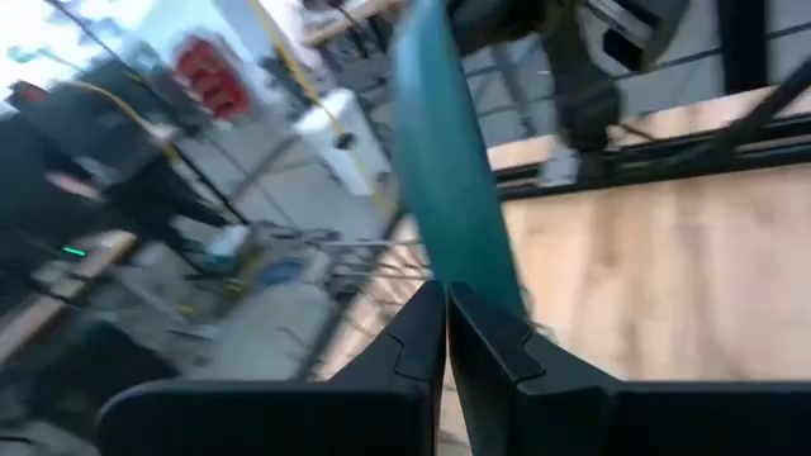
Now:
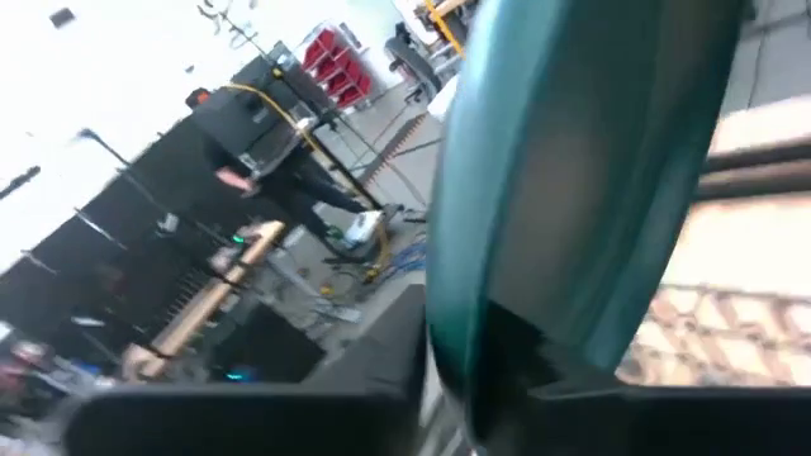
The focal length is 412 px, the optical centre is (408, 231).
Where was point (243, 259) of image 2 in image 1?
[78, 271]
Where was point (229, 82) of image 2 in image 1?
[74, 81]
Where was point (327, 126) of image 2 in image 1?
[195, 137]
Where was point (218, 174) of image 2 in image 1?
[51, 178]
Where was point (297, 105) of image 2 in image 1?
[156, 113]
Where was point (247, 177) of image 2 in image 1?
[89, 184]
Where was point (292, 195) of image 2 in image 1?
[144, 206]
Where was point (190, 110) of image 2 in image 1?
[18, 109]
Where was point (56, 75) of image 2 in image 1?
out of view
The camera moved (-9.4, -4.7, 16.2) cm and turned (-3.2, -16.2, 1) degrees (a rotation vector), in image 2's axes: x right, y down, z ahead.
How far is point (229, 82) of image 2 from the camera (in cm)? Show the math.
Match in image 1: (74, 81)
Lens distortion: small
With the camera's turn undone = (74, 81) rotated by (3.2, 16.2, -1) degrees = (228, 85)
Parallax in y = 85 - 82 = 3 px, too small to triangulate
Depth ~ 241.9 cm
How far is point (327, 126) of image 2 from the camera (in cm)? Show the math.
Match in image 1: (195, 137)
Lens distortion: small
With the camera's turn undone = (195, 137) rotated by (3.2, 16.2, -1) degrees = (324, 125)
Parallax in x = 324 - 327 = -3 px, too small to triangulate
Depth ~ 273.4 cm
